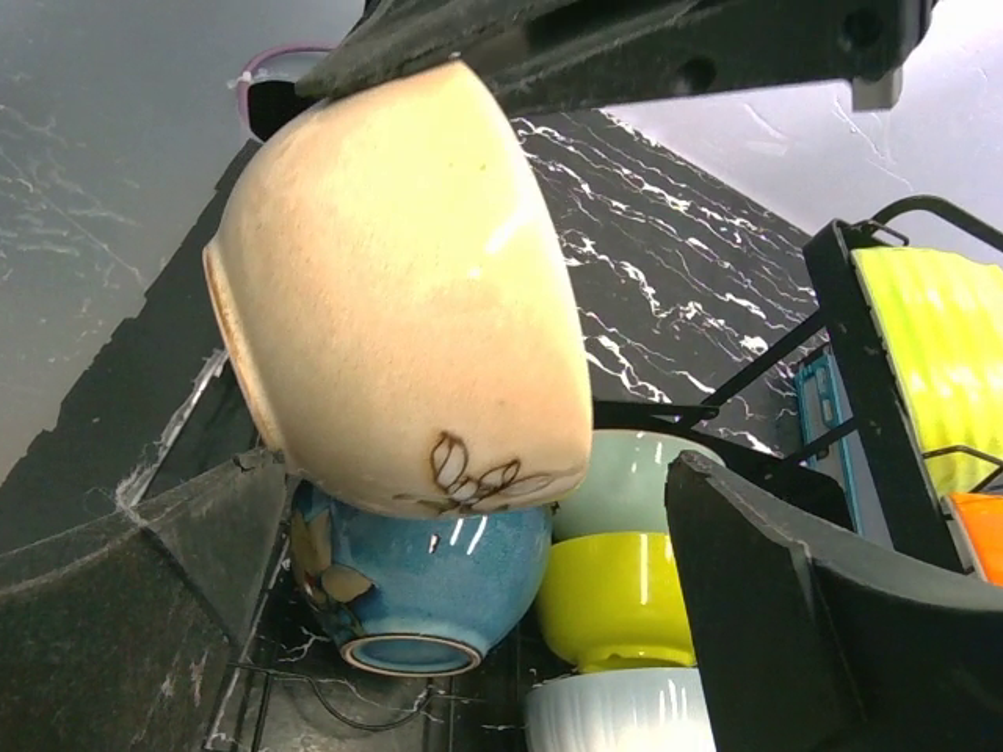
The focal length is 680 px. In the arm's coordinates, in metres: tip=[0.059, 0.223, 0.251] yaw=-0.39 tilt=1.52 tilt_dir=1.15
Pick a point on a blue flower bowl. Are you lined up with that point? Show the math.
Blue flower bowl: at (419, 586)
Spot straight below the gripper: (470, 463)
Error right in the picture ~ 0.036 m, after correcting for the viewing angle (in raw pixels, the point is left of the landing spot)
Error up in the picture ~ 0.020 m, after correcting for the viewing angle (in raw pixels, the point is below the landing spot)
Picture right, in the arm's axes = (cos(yaw), sin(yaw)) = (cos(-0.39), sin(-0.39)) = (0.925, -0.380)
Picture up, in the arm's axes = (-sin(yaw), cos(yaw)) = (0.380, 0.925)
Move = error right * picture right + error up * picture up = 0.036 * (0.925, -0.380) + 0.020 * (0.380, 0.925) = (0.041, 0.005) m
Goal = tip + move = (0.059, 0.223) + (0.041, 0.005) = (0.100, 0.228) m
Length of the move = sqrt(0.041**2 + 0.005**2) = 0.041 m
Lined up (within 0.02 m)? 0.041 >= 0.02, so no
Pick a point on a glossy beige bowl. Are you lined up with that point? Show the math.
Glossy beige bowl: at (395, 309)
Spot straight below the gripper: (470, 463)
Error right in the picture ~ -0.028 m
Error up in the picture ~ 0.010 m
Picture right, in the arm's axes = (cos(yaw), sin(yaw)) = (cos(-0.39), sin(-0.39)) = (0.925, -0.380)
Picture up, in the arm's axes = (-sin(yaw), cos(yaw)) = (0.380, 0.925)
Move = error right * picture right + error up * picture up = -0.028 * (0.925, -0.380) + 0.010 * (0.380, 0.925) = (-0.022, 0.020) m
Goal = tip + move = (0.059, 0.223) + (-0.022, 0.020) = (0.037, 0.243) m
Length of the move = sqrt((-0.022)**2 + 0.020**2) = 0.030 m
Lined up (within 0.02 m)? 0.030 >= 0.02, so no
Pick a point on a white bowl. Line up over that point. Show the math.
White bowl: at (613, 712)
Spot straight below the gripper: (470, 463)
Error right in the picture ~ 0.127 m
Error up in the picture ~ -0.017 m
Picture right, in the arm's axes = (cos(yaw), sin(yaw)) = (cos(-0.39), sin(-0.39)) = (0.925, -0.380)
Picture up, in the arm's axes = (-sin(yaw), cos(yaw)) = (0.380, 0.925)
Move = error right * picture right + error up * picture up = 0.127 * (0.925, -0.380) + (-0.017) * (0.380, 0.925) = (0.111, -0.064) m
Goal = tip + move = (0.059, 0.223) + (0.111, -0.064) = (0.170, 0.159) m
Length of the move = sqrt(0.111**2 + (-0.064)**2) = 0.128 m
Lined up already (within 0.02 m)? 0.128 >= 0.02, so no
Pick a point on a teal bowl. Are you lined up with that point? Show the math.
Teal bowl: at (618, 500)
Spot straight below the gripper: (470, 463)
Error right in the picture ~ 0.147 m
Error up in the picture ~ 0.087 m, after correcting for the viewing angle (in raw pixels, the point is below the landing spot)
Picture right, in the arm's axes = (cos(yaw), sin(yaw)) = (cos(-0.39), sin(-0.39)) = (0.925, -0.380)
Picture up, in the arm's axes = (-sin(yaw), cos(yaw)) = (0.380, 0.925)
Move = error right * picture right + error up * picture up = 0.147 * (0.925, -0.380) + 0.087 * (0.380, 0.925) = (0.169, 0.025) m
Goal = tip + move = (0.059, 0.223) + (0.169, 0.025) = (0.228, 0.248) m
Length of the move = sqrt(0.169**2 + 0.025**2) = 0.171 m
Lined up (within 0.02 m)? 0.171 >= 0.02, so no
